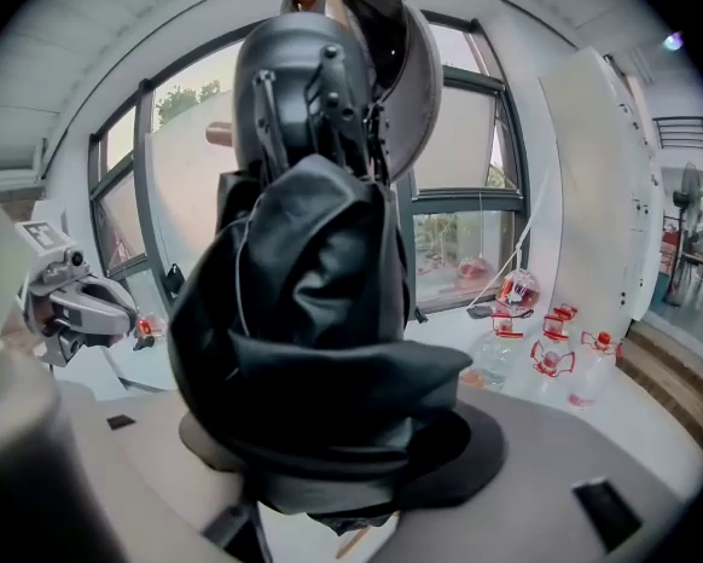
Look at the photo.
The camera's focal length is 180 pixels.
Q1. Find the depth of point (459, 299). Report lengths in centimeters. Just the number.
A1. 122.6

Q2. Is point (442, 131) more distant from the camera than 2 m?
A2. no

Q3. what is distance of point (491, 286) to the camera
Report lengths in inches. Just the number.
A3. 49.4

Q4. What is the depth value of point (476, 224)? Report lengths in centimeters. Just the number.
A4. 119.5

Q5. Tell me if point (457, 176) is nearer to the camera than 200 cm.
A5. yes

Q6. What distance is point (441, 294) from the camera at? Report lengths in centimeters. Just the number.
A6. 134.5

